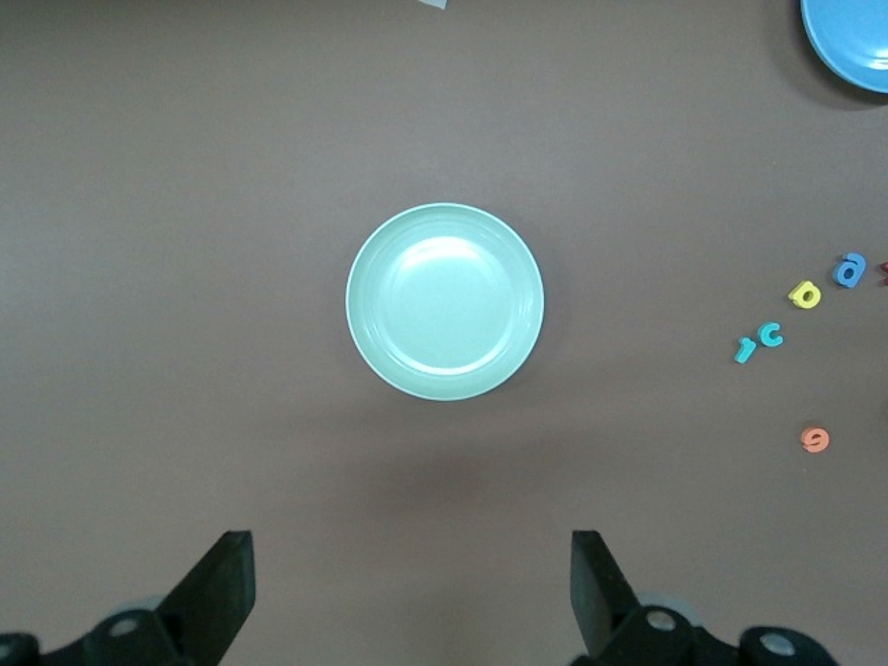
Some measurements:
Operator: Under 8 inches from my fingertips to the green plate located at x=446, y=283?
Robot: no
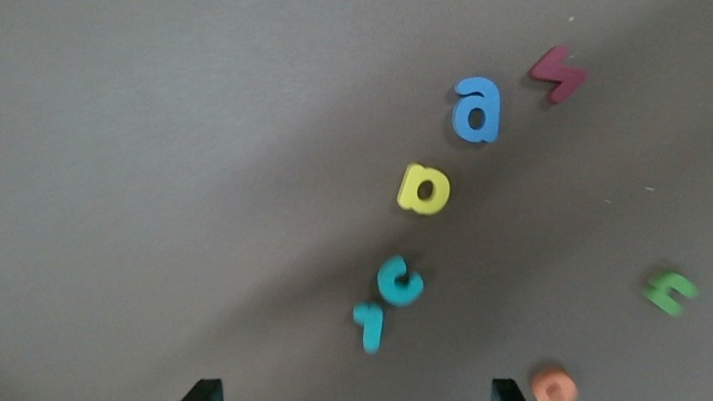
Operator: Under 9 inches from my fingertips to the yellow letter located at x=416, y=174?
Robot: yes
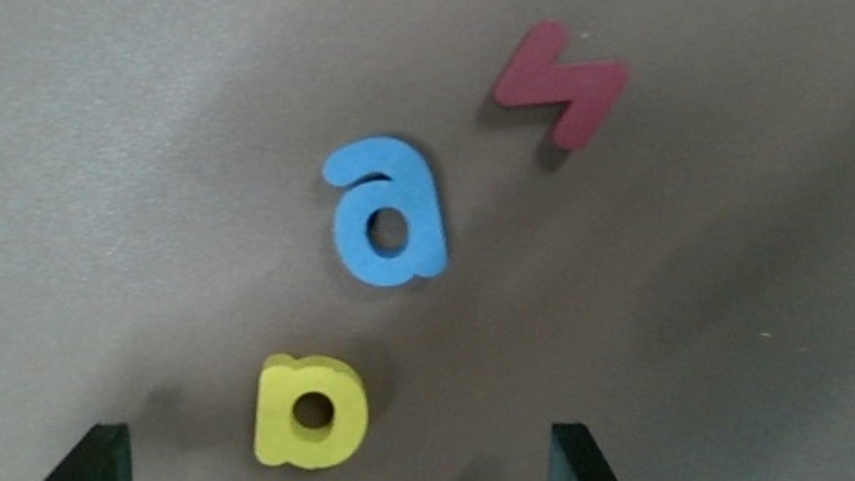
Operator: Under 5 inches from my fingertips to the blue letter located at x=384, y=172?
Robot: yes
